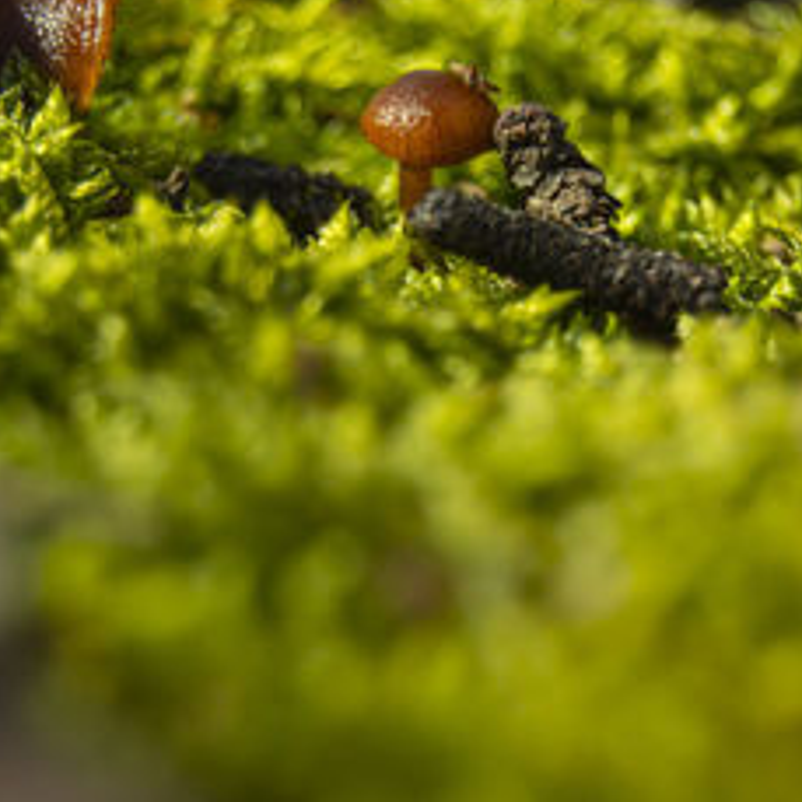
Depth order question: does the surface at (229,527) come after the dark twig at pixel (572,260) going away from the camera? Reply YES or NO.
NO.

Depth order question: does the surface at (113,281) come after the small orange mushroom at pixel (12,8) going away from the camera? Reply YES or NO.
NO.

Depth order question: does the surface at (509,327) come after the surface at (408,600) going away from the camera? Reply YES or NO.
YES.

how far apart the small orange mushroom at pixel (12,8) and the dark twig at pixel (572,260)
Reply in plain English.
In the real scene, the small orange mushroom at pixel (12,8) and the dark twig at pixel (572,260) are separated by 5.6 centimetres, point to point.

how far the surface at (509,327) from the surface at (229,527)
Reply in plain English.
The real-world distance between the surface at (509,327) and the surface at (229,527) is approximately 3.6 centimetres.

